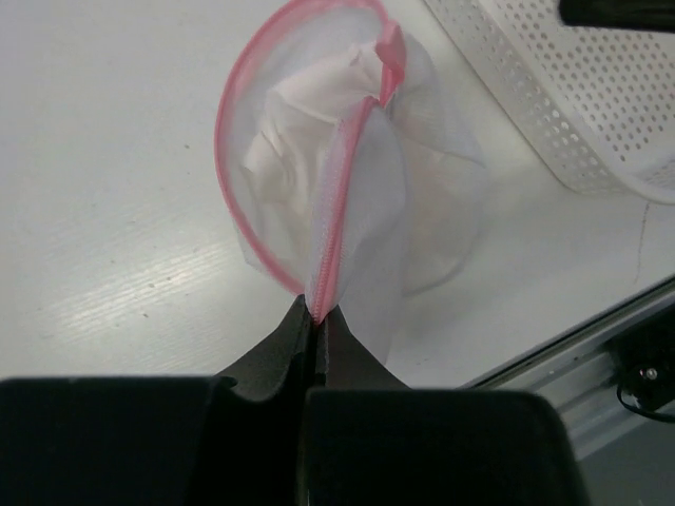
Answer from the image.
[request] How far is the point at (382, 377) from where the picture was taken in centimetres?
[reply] 8 cm
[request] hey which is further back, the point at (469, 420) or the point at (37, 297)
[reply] The point at (37, 297)
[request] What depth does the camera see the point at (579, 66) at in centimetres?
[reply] 39 cm
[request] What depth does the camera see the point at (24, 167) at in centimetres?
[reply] 33 cm
